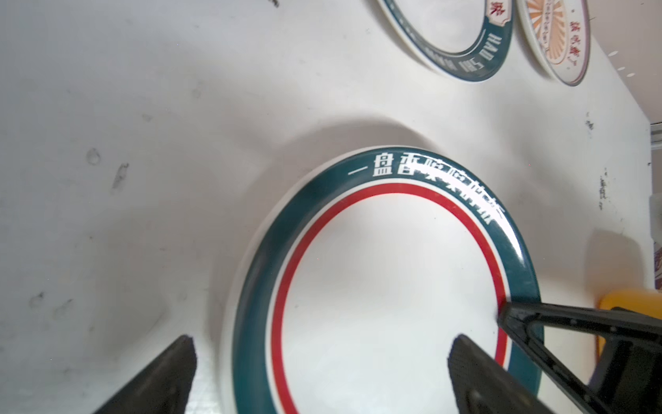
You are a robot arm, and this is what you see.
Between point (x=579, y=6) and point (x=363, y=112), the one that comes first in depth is point (x=363, y=112).
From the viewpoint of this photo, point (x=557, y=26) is 325 millimetres away.
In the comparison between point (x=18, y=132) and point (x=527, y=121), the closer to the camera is point (x=18, y=132).
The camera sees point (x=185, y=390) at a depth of 90 millimetres.
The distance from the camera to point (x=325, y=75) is 149 millimetres.
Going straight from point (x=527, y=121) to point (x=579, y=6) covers 197 millimetres.
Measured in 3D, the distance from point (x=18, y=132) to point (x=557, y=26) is 486 millimetres.
